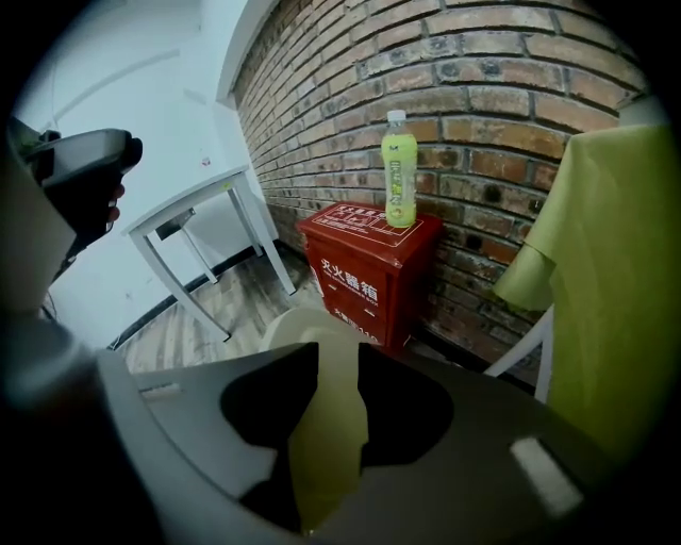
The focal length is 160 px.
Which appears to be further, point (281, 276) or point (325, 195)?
point (281, 276)

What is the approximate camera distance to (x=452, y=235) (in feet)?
1.104

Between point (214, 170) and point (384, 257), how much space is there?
4.877ft

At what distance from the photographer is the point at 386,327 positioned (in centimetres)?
40.3

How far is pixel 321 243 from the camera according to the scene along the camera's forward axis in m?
0.428

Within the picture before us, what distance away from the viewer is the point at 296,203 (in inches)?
33.76

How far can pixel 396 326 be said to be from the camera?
392mm

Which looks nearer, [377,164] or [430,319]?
[377,164]

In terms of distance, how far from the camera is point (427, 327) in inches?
22.39

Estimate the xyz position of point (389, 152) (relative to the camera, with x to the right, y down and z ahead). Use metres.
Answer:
(0.083, -0.195, 0.234)

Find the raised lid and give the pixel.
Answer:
[325,426]

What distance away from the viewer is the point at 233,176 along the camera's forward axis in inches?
21.23

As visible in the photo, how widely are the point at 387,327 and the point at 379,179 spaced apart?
1.321ft

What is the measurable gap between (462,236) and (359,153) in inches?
14.00

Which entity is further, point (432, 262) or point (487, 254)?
point (432, 262)

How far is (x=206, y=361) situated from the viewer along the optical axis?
66.3 centimetres

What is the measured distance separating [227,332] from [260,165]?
1135 mm

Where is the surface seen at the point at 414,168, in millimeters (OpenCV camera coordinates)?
(131, -177, 247)
